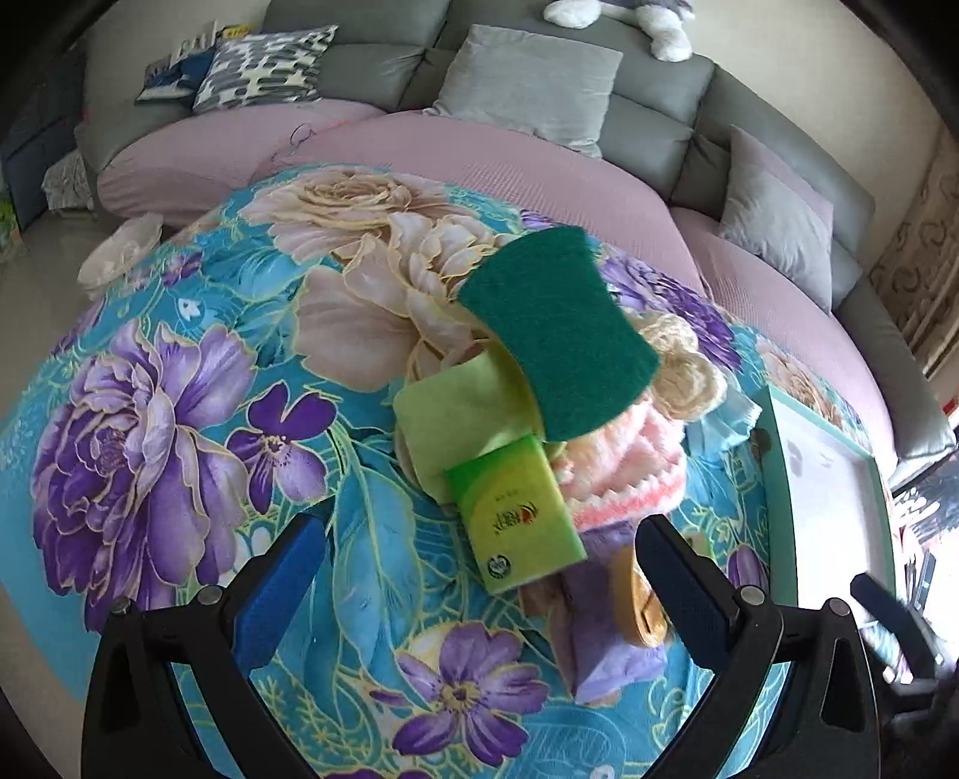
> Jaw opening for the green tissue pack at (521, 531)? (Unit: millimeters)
Looks like 45 mm.
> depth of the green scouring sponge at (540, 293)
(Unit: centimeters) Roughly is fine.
It's 16 cm away.
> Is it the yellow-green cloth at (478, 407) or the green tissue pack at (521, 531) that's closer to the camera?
The green tissue pack is in front.
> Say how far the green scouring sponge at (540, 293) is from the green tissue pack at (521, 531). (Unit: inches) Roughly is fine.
I'd say 4 in.
